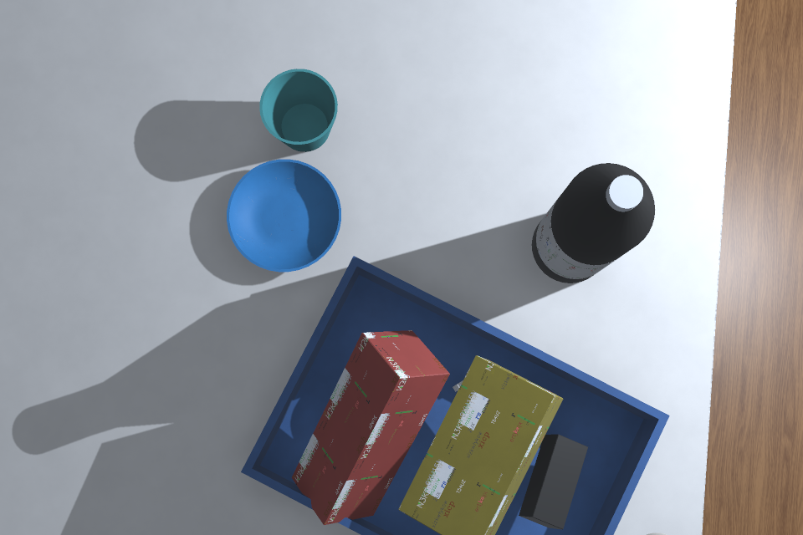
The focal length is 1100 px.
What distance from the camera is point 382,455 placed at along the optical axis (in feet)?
3.683

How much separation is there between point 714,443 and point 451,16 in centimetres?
95.6

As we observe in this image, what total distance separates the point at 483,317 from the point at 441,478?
22.0cm

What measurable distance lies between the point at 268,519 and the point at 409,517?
15.8 centimetres

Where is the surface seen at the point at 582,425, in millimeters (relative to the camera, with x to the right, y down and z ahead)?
(205, 179, 1243)

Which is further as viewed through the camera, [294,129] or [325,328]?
[294,129]

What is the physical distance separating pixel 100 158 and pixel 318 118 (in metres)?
0.258

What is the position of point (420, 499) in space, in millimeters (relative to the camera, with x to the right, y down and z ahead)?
(19, 237, 1120)

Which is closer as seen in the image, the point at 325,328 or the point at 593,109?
the point at 325,328

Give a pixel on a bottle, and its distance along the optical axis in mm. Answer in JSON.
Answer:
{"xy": [593, 222], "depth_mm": 1011}

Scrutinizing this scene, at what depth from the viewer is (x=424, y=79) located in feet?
4.260

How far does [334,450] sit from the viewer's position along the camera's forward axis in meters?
1.130

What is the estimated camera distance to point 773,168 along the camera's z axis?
1.945 metres

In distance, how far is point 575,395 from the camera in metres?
1.248

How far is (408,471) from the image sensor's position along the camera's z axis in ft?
4.051

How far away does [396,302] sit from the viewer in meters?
1.260

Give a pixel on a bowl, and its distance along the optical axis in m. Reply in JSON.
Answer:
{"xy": [283, 215], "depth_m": 1.271}

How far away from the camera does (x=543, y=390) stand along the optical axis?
3.617 ft
